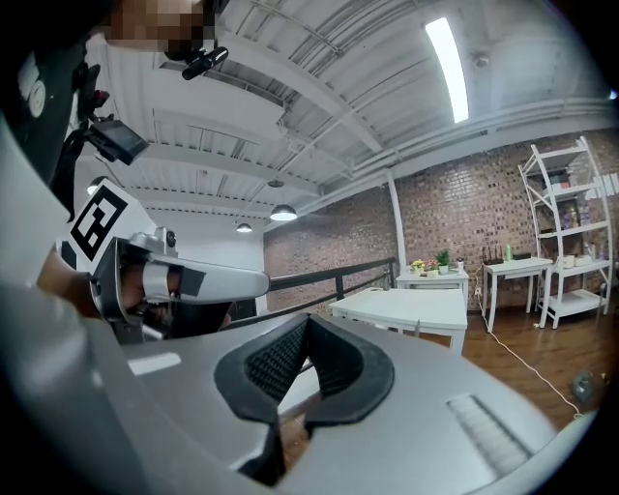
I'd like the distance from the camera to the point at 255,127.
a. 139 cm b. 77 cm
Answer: a.
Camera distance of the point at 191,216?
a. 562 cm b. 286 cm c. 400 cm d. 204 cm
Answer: c.
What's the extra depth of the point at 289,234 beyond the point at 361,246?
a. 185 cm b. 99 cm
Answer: a.
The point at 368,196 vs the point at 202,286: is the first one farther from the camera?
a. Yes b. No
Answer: a.
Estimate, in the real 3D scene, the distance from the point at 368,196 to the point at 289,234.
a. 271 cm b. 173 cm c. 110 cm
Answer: a.
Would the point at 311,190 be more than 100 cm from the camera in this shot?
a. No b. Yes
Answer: b.
